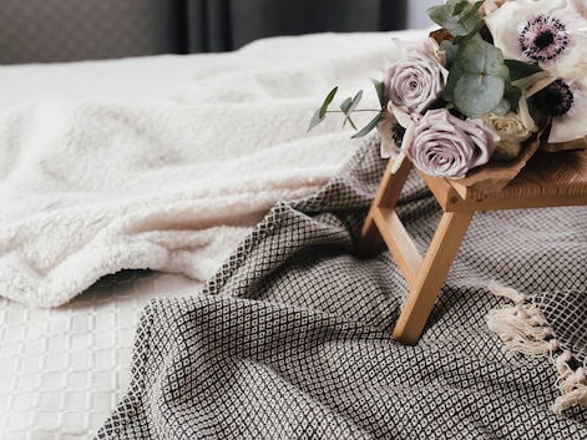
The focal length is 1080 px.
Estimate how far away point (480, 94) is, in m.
0.837
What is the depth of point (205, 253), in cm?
105.9
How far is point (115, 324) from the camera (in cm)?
98.0
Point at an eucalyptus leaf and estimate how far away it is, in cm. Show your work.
Pixel: (477, 79)
Edge pixels: (470, 116), (484, 40)
Size in the image = √((484 - 470)² + (116 - 40)²) = 77 px
Actual size ≈ 6.0 cm
Depth = focal length × actual size / size in the image = 1080 × 6.0 / 77 = 84.2 cm
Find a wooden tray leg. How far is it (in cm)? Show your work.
Pixel: (431, 276)
Edge pixels: (401, 342), (460, 212)
Size in the image = √((460 - 401)² + (342 - 212)²) = 143 px
Actual size ≈ 12.1 cm
Depth = focal length × actual size / size in the image = 1080 × 12.1 / 143 = 91.4 cm
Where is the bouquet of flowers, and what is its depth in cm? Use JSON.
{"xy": [491, 85], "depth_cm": 83.4}
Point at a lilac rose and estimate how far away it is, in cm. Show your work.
Pixel: (450, 143)
Edge pixels: (409, 147), (499, 140)
Size in the image = √((499 - 409)² + (147 - 140)²) = 90 px
Actual size ≈ 7.0 cm
Depth = focal length × actual size / size in the image = 1080 × 7.0 / 90 = 84.0 cm
